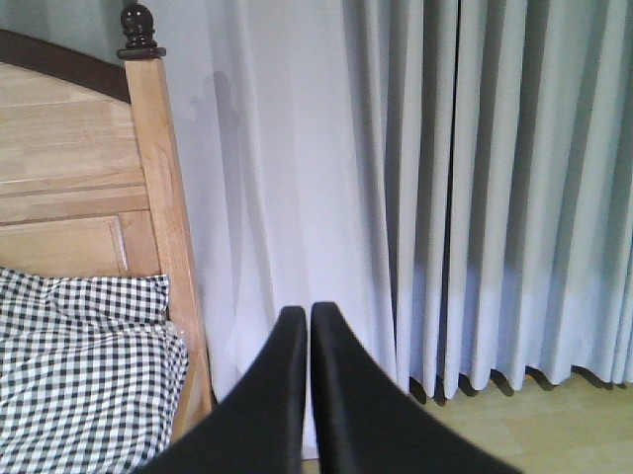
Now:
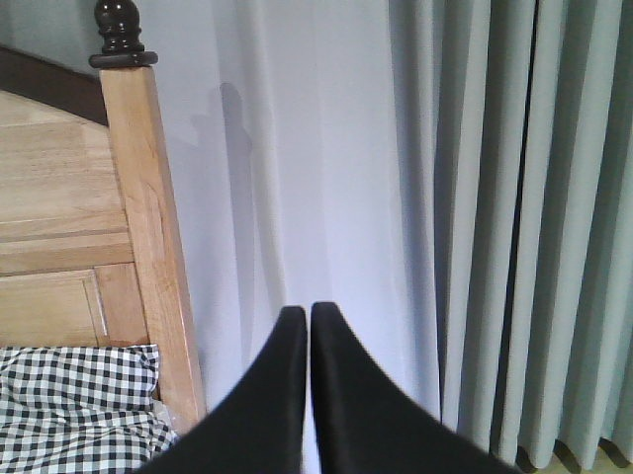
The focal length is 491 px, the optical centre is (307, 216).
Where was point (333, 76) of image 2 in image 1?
[302, 66]
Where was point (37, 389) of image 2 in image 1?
[76, 306]
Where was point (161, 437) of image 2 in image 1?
[172, 342]
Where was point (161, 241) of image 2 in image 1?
[170, 192]
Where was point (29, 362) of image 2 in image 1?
[68, 287]
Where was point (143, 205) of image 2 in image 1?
[157, 164]
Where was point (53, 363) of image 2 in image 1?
[88, 288]
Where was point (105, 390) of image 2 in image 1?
[128, 308]
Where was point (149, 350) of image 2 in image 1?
[161, 279]
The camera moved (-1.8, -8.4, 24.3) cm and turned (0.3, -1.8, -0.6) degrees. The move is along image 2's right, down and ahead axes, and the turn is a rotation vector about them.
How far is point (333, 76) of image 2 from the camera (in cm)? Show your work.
Same point in image 1: (302, 66)
Lens distortion: small
With the camera's turn undone = (302, 66) rotated by (-0.3, 1.8, 0.6) degrees = (319, 69)
Disparity in x = 319 - 333 = -14 px
Pixels from centre = 319 - 307 = 12 px
Depth = (focal length * move right - pixels from centre * move ahead) / disparity = (491 * (-1.8) - 12 * 24.3) / (-14) = (-883.8 - 291.6) / (-14) = -1175.4 / (-14) = 84.0 cm
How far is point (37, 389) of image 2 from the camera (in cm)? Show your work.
Same point in image 1: (76, 306)
Lens distortion: small
With the camera's turn undone = (76, 306) rotated by (-0.3, 1.8, 0.6) degrees = (93, 305)
Disparity in y = 305 - 389 = -84 px
Pixels from centre = 305 - 216 = 89 px
Depth = (focal length * move down - pixels from centre * move ahead) / disparity = (491 * (-8.4) - 89 * 24.3) / (-84) = (-4124.4 - 2162.7) / (-84) = -6287.1 / (-84) = 74.8 cm
